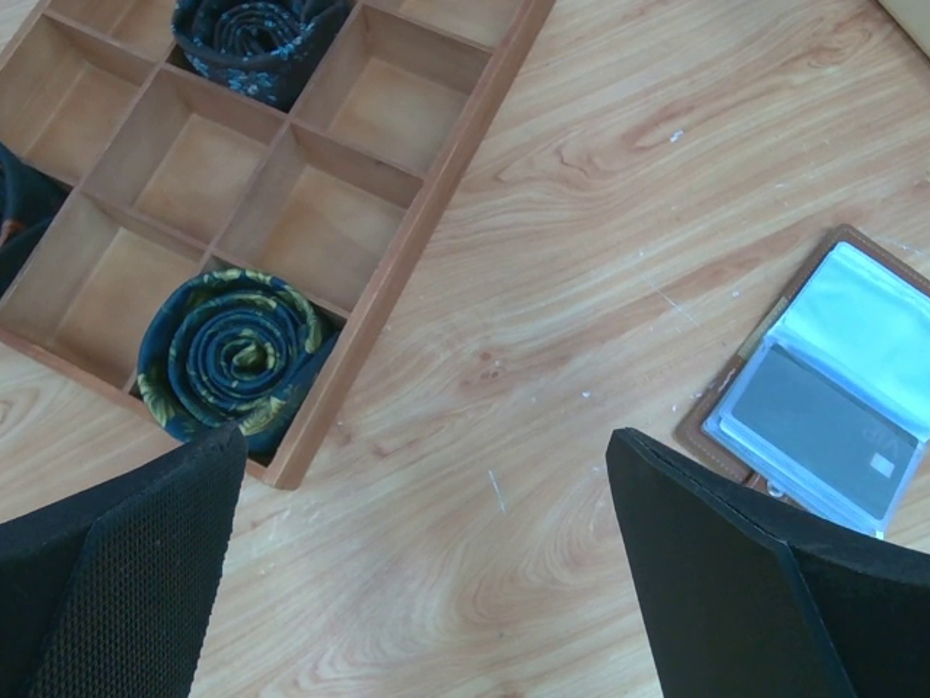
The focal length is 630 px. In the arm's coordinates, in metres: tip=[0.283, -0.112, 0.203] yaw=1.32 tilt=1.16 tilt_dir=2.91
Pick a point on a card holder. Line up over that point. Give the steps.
Card holder: at (863, 359)
Where the gripper would land: (449, 491)
Offset right in the picture ≈ 0.220 m
Offset up in the picture ≈ 0.069 m
Picture right, in the arm's axes = (cos(yaw), sin(yaw)) = (cos(1.32), sin(1.32)) = (0.248, 0.969)
Picture up, in the arm's axes = (-sin(yaw), cos(yaw)) = (-0.969, 0.248)
Move = offset right × picture right + offset up × picture up = 0.220 × (0.248, 0.969) + 0.069 × (-0.969, 0.248) = (-0.012, 0.230) m
Goal = tip + move = (0.283, -0.112) + (-0.012, 0.230) = (0.271, 0.118) m
Length of the move = √((-0.012)² + 0.230²) = 0.230 m
Lined up before moving (within 0.02 m)? 0.230 ≥ 0.02, so no
